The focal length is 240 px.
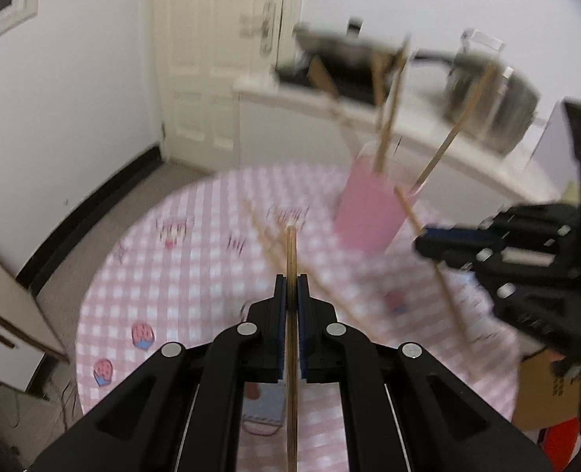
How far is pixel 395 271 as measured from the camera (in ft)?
0.928

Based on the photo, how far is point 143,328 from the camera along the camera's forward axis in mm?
206

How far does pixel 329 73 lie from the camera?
50.8 centimetres

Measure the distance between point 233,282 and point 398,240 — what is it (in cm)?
22.4

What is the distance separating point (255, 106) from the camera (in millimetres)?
503

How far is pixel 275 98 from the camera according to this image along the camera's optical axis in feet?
1.546

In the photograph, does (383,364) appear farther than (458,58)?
No

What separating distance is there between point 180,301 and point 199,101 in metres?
1.253

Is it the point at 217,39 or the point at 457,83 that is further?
the point at 217,39

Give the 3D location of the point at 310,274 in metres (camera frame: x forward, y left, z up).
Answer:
(0.273, -0.023, -0.044)

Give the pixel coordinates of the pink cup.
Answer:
(368, 218)

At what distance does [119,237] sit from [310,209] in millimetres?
1205

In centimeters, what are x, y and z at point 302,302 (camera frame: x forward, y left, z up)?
(9.6, -0.5, -2.7)

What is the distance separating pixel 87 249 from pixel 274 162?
1192mm

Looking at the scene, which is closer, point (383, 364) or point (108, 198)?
point (383, 364)

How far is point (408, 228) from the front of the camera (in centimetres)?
33.4

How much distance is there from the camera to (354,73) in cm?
48.4

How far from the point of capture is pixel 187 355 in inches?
2.63

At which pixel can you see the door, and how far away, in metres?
(214, 68), 0.947 metres
